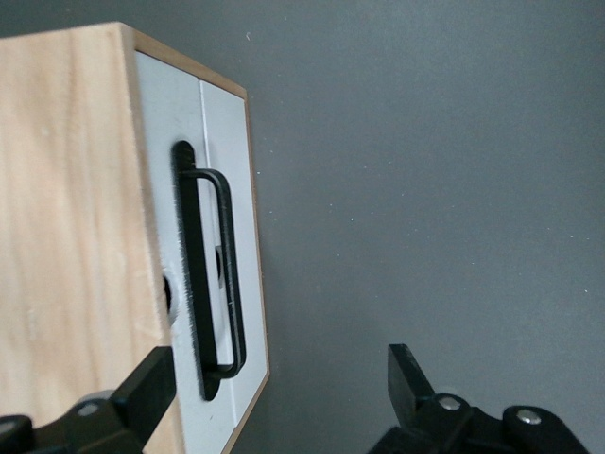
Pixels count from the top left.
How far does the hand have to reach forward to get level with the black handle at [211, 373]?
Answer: Estimated 12.3 cm.
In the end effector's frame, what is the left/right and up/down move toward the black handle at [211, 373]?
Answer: Move 6.5 cm left and 6.2 cm down.
